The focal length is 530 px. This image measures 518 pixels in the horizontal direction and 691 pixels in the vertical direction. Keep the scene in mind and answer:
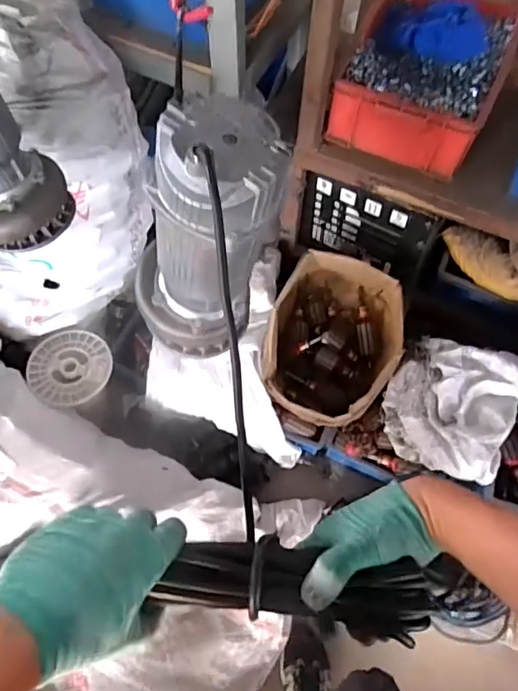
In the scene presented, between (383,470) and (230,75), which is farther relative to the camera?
(383,470)

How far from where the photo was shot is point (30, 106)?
97.3cm

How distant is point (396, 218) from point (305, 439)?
59.3cm

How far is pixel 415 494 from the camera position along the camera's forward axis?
17.58 inches

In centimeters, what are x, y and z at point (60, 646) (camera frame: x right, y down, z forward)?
(-12.9, 19.5, 35.0)

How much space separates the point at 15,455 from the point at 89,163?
635 mm

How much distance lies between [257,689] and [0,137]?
1224mm

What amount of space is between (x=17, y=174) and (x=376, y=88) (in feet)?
2.237

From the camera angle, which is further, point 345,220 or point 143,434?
point 143,434

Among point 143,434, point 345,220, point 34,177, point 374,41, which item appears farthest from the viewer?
point 143,434

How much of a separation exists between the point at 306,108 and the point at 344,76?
93 mm

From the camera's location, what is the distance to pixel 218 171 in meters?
0.472

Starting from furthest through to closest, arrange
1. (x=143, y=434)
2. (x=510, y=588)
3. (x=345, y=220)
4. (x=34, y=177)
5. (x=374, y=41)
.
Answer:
(x=143, y=434) > (x=345, y=220) > (x=374, y=41) > (x=34, y=177) > (x=510, y=588)

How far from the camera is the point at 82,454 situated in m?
1.234

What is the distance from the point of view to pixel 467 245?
4.181 ft

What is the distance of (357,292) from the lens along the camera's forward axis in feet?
4.571

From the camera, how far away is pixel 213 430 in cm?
138.7

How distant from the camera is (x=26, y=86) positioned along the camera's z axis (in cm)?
95.1

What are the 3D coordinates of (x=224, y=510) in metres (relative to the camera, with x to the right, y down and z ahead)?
(-0.083, 0.400, 1.298)

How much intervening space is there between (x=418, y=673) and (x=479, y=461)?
0.721m

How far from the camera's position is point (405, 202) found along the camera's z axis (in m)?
1.171

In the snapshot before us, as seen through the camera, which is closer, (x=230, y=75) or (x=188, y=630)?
(x=230, y=75)

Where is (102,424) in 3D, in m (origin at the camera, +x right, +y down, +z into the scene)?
(-0.435, 0.218, 1.486)
